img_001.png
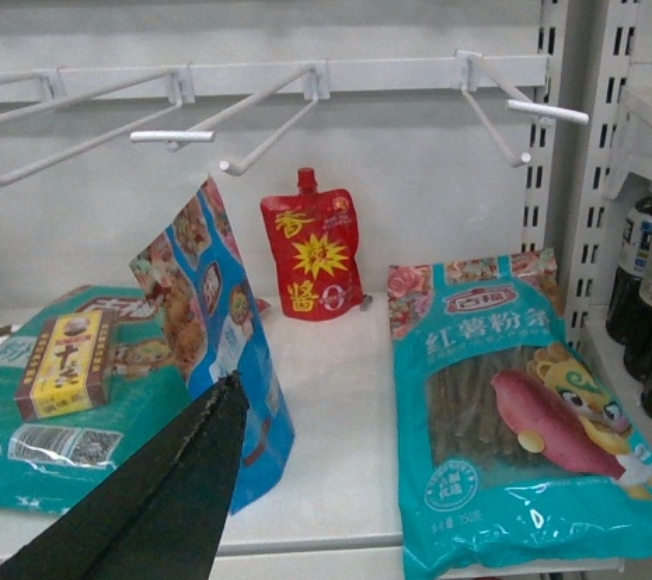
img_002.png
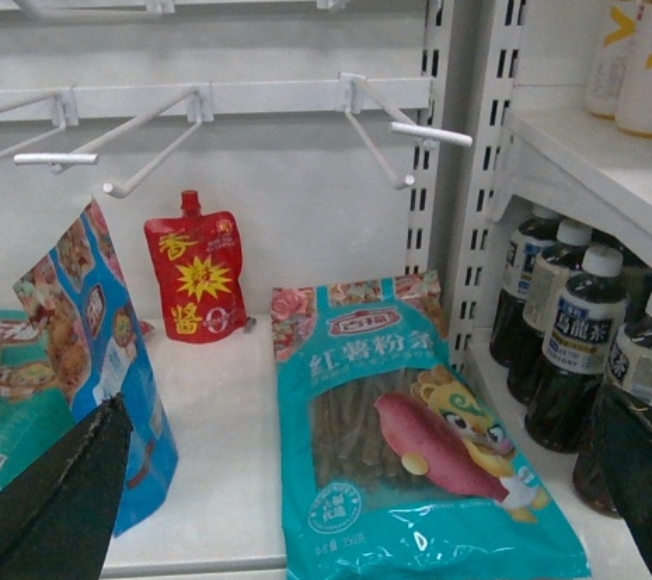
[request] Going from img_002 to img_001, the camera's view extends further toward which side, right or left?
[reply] left
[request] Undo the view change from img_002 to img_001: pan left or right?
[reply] right
